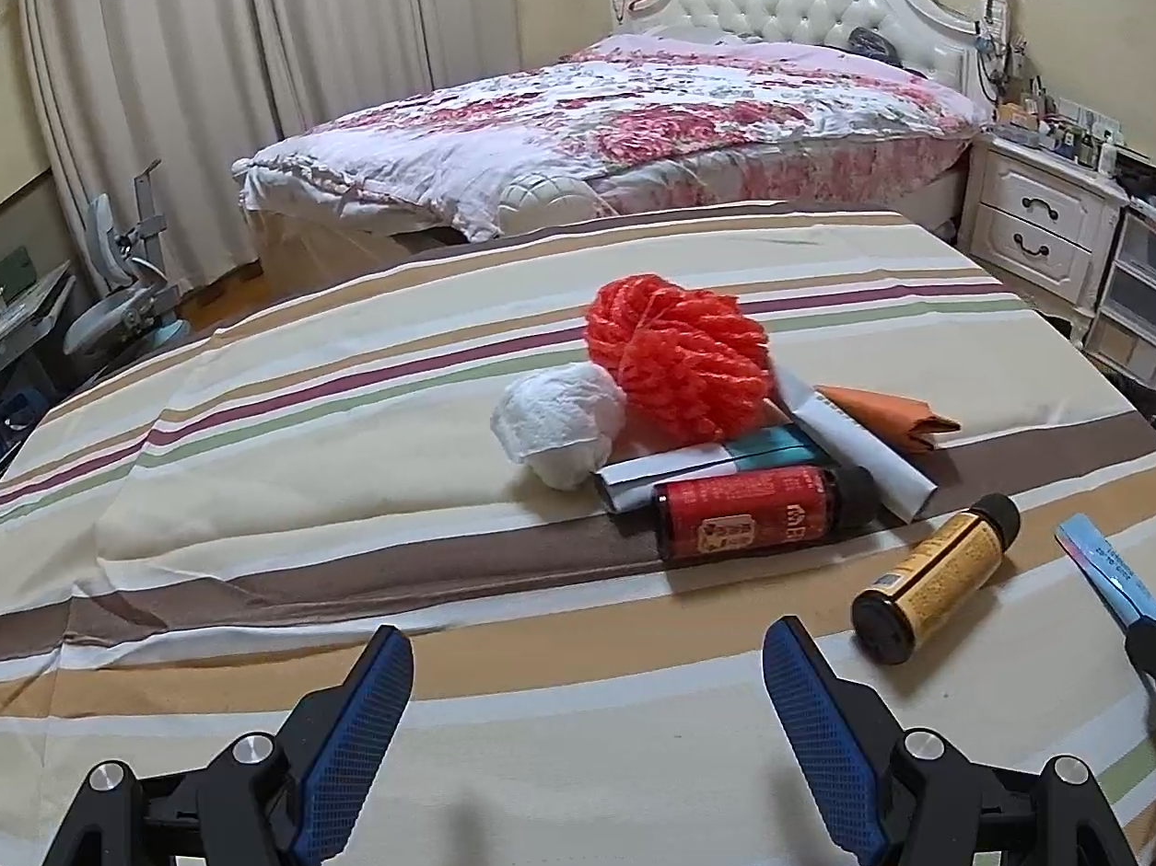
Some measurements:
1. Looking from the camera, where would a wedge on the red bottle at <750, 514> stop it from drifting sideways into the yellow bottle at <939, 579>, left or right?
Right
2. If the white wad at <561, 422> should be pushed toward the nightstand at <1040, 229>, do the fingers go on its right or left side in the camera image?
Left
3. To swap the places of the yellow bottle at <939, 579> and the white wad at <561, 422>, which way in the image must the yellow bottle at <939, 579> move, right or left?
Left
4. If someone said the nightstand at <1040, 229> is to the right of the red bottle at <750, 514> in this photo, would they be right?
Yes
5. Does the nightstand at <1040, 229> fail to be farther from the lens than the white tube at <856, 450>?
No
6. When the white tube at <856, 450> and the orange yarn ball at <681, 358> are slid together sideways, which edge of the white tube at <856, 450> makes contact, left or right?
Left
